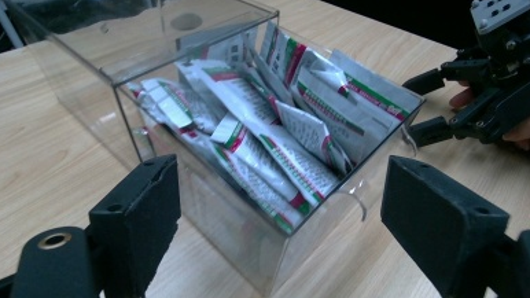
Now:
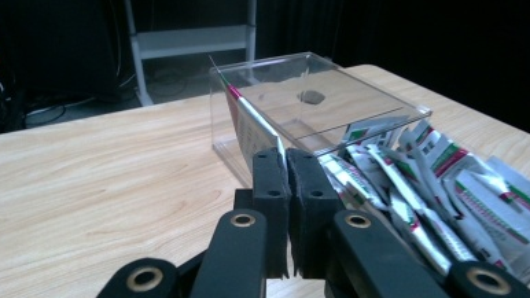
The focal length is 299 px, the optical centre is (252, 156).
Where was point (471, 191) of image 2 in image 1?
[311, 90]
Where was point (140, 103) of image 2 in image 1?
hidden
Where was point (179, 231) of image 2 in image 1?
[9, 209]
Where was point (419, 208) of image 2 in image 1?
[253, 121]
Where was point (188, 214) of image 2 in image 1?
[23, 186]
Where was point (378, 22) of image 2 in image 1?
out of view
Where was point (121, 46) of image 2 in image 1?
out of view
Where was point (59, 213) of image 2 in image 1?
out of view
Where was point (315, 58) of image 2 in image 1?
out of view
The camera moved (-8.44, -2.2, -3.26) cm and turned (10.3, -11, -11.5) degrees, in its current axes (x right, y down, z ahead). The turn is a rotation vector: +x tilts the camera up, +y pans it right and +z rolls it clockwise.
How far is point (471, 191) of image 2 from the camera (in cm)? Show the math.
Same point in image 1: (311, 90)
Lens distortion: small
Without the rotation = (311, 90) rotated by (-10.3, 11, 11.5) degrees = (379, 162)
Disparity in x = 379 - 471 = -92 px
Pixels from centre = 379 - 252 = 127 px
Depth = (focal length * move right - pixels from centre * move ahead) / disparity = (299 * (-8.44) - 127 * (-3.26)) / (-92) = (-2523.56 - (-414.02)) / (-92) = -2109.54 / (-92) = 22.9 cm
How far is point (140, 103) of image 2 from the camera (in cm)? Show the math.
Same point in image 1: hidden, so can't triangulate
Depth by eye ~ 170.8 cm
